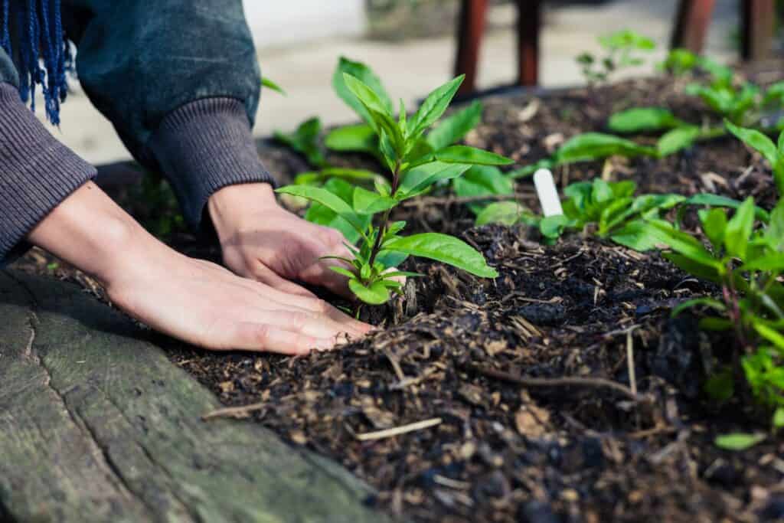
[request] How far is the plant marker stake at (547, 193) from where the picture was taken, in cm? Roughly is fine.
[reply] Looks like 88 cm.
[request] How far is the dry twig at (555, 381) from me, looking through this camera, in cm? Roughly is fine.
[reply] I'd estimate 67 cm.
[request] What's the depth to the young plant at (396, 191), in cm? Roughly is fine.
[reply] It's roughly 74 cm from the lens.
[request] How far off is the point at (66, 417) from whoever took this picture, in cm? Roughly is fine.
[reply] Looks like 70 cm.
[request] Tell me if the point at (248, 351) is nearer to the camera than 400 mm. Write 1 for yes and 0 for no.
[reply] 0
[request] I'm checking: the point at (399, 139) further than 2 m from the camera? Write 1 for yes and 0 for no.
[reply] 0
